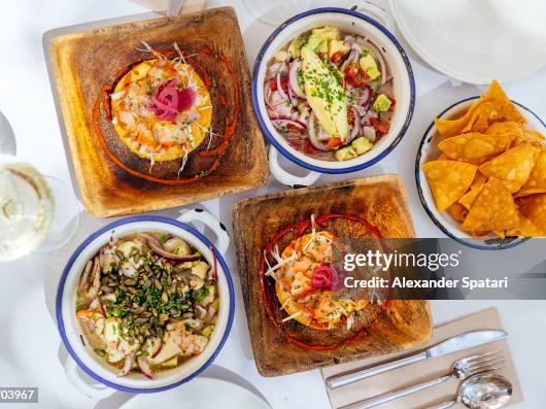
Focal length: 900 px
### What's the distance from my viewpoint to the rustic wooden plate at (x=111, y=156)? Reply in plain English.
The depth of the rustic wooden plate at (x=111, y=156) is 102.5 cm.

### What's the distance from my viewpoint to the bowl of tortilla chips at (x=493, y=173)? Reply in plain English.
The depth of the bowl of tortilla chips at (x=493, y=173) is 97.8 cm.

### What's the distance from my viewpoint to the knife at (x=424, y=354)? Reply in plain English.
The depth of the knife at (x=424, y=354) is 105.6 cm.

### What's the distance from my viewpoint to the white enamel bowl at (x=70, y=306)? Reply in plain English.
The depth of the white enamel bowl at (x=70, y=306) is 96.8 cm.

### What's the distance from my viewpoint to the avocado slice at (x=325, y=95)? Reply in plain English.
The depth of the avocado slice at (x=325, y=95) is 99.8 cm.

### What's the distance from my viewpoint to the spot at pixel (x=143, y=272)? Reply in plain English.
The depth of the spot at pixel (x=143, y=272) is 99.9 cm.

